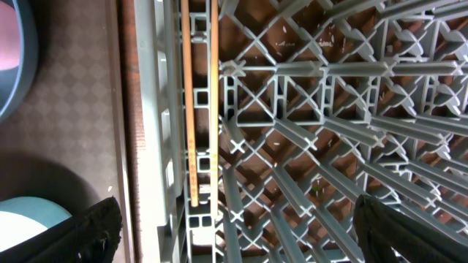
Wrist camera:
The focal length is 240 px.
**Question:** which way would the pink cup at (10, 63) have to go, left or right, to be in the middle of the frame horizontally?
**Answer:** right

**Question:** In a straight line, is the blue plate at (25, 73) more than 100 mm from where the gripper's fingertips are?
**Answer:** Yes

